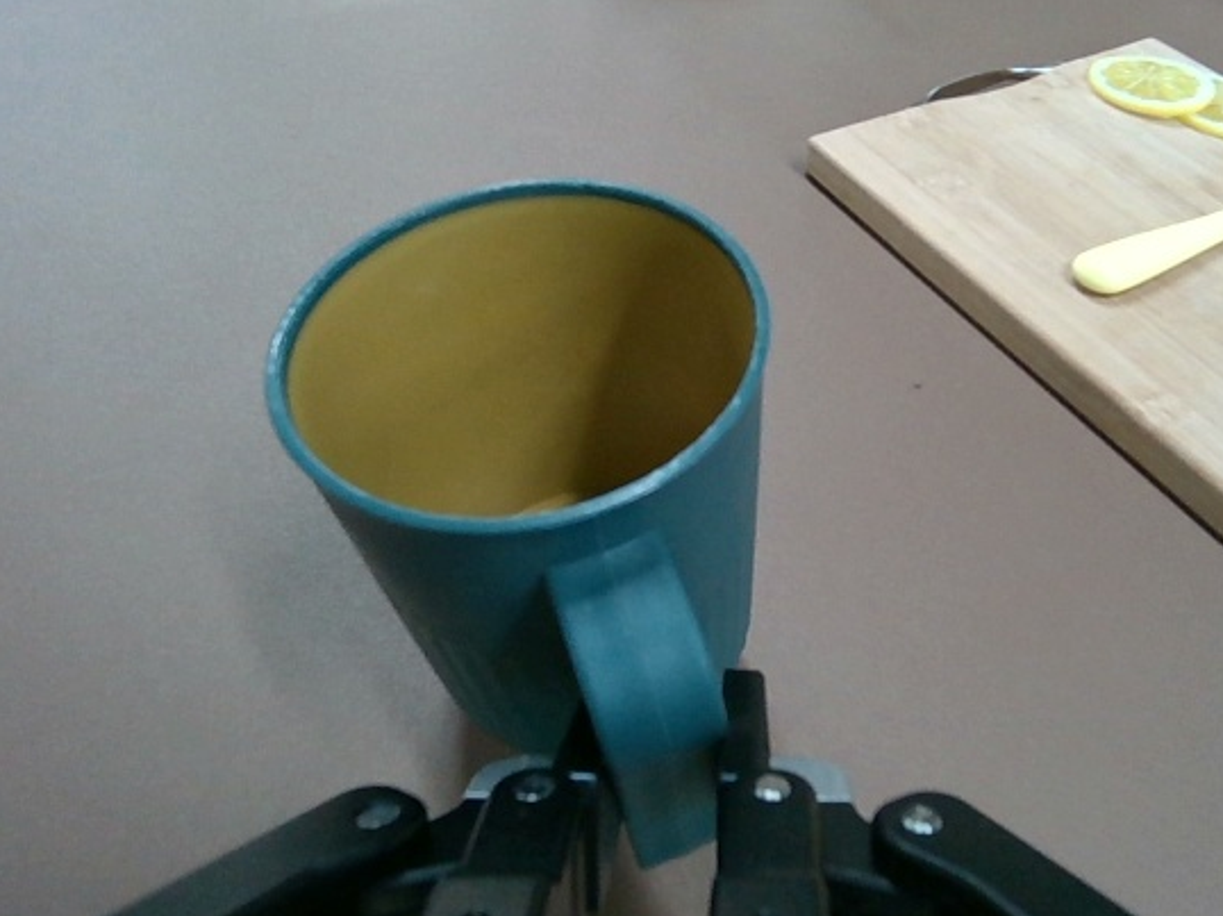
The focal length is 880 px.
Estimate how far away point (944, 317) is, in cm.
33.5
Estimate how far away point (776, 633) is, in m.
0.241
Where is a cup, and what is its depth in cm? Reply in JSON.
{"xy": [519, 380], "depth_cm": 18.8}
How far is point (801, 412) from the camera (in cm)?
29.7
